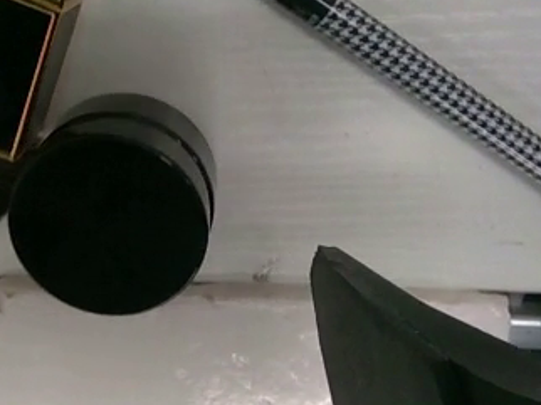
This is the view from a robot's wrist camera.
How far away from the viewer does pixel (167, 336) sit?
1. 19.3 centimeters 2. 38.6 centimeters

1.

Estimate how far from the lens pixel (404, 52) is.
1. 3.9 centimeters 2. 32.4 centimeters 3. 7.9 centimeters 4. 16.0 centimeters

4.

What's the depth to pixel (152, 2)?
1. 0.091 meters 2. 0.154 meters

2.

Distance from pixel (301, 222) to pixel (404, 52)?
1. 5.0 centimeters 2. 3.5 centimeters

1.

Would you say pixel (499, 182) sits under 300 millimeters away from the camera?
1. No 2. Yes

2.

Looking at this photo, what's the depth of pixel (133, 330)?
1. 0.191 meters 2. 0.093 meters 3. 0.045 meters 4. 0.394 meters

1.

